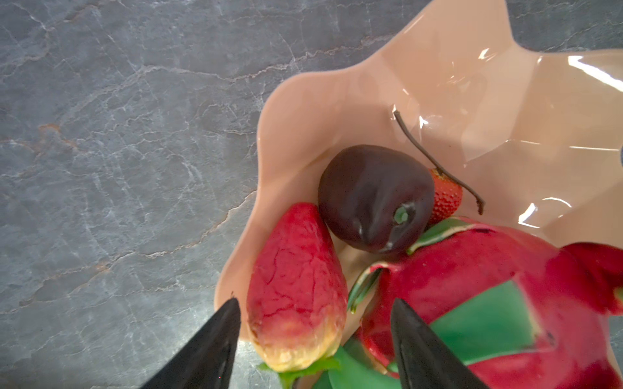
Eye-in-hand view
### Which is the closer of the two, the red strawberry near (297, 287) or the peach bowl near (516, 115)?
[a] the peach bowl
[b] the red strawberry
[b] the red strawberry

### Looking at the picture, what's the actual width of the red strawberry near (297, 287)?
[a] 1.8 in
[b] 0.9 in
[a] 1.8 in

